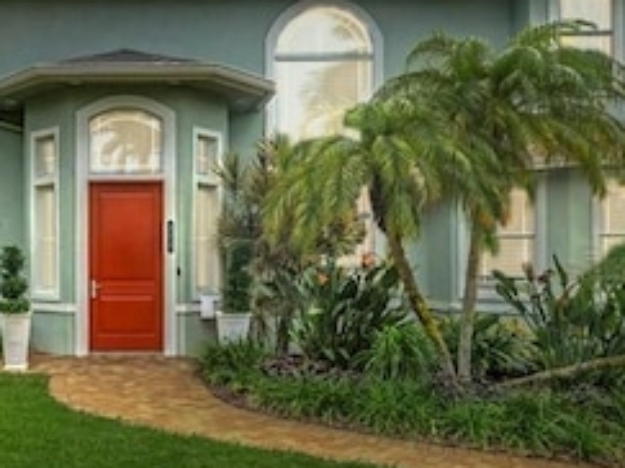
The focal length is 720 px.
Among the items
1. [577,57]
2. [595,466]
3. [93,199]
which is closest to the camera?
[595,466]

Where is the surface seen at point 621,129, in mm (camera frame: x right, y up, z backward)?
(2984, 1041, -8603)

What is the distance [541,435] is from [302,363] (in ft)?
10.0

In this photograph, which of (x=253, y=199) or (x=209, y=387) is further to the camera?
(x=253, y=199)

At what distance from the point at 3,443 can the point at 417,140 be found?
4920mm

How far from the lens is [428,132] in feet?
25.5

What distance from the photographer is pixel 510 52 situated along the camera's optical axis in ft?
26.6

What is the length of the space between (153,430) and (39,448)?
1200mm

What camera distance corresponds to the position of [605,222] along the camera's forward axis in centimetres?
1316

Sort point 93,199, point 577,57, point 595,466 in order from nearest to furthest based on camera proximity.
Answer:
point 595,466
point 577,57
point 93,199

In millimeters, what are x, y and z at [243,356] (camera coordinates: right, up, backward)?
(-903, -1545, -9164)

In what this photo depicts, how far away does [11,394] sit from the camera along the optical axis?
24.8 ft

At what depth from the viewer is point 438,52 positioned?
8.45m

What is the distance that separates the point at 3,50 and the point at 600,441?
10.1m

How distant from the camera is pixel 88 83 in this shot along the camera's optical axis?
1039cm

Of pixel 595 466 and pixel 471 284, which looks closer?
pixel 595 466

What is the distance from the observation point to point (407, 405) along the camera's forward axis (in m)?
7.44

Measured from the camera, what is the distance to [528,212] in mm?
13067

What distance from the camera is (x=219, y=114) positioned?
11.6 metres

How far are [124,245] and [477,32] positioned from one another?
282 inches

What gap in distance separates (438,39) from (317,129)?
474 centimetres

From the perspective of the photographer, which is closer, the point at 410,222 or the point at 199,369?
the point at 410,222

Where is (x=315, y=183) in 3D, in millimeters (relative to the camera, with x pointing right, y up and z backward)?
(-33, 504, -7658)
